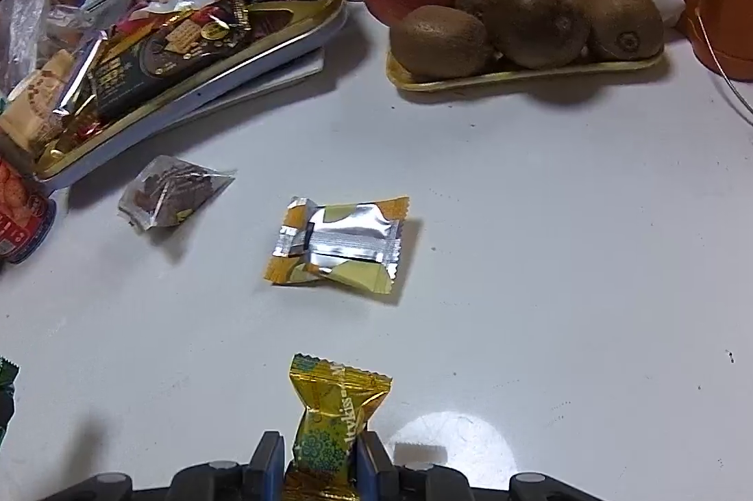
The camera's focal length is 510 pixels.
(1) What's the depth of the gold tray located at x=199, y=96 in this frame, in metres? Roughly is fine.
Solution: ~0.35 metres.
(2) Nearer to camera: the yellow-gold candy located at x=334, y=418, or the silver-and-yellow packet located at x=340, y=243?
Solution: The yellow-gold candy.
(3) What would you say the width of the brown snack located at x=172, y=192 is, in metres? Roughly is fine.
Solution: ~0.06 metres.
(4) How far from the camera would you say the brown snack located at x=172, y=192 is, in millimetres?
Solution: ~321 millimetres.
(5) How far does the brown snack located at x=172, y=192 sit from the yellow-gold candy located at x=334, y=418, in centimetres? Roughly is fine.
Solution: ~23 centimetres.
